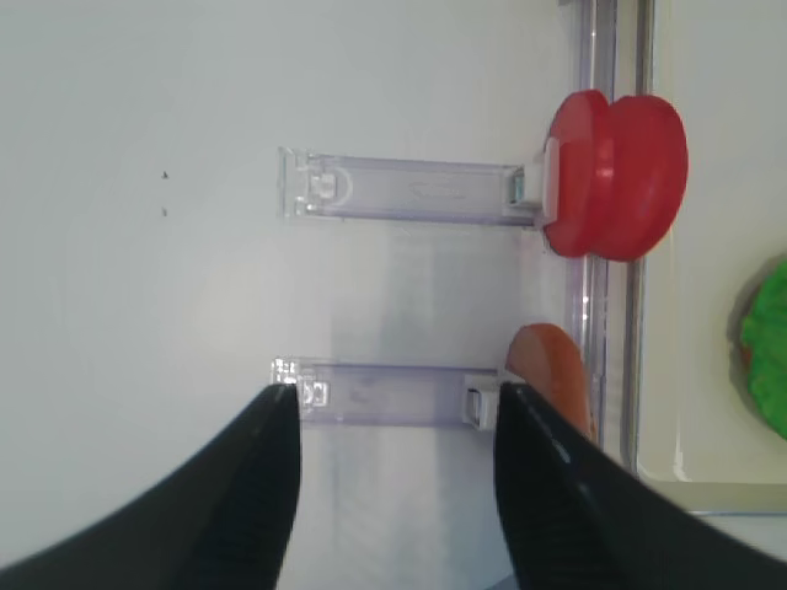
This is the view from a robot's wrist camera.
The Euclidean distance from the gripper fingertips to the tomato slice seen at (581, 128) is 207 mm.
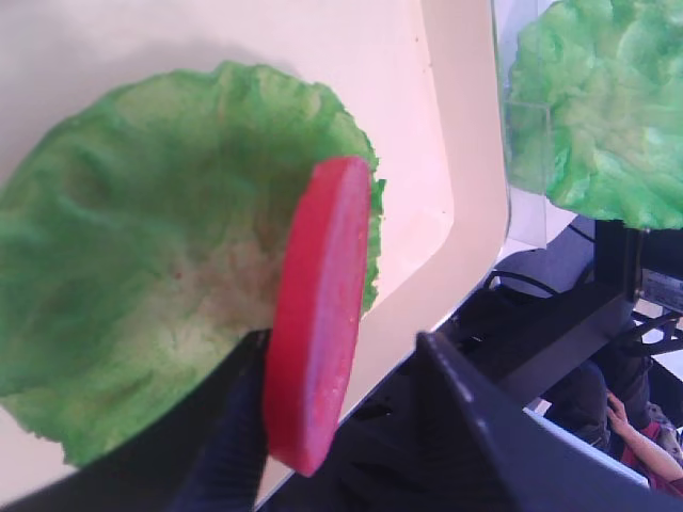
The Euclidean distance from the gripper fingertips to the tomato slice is 27 mm.
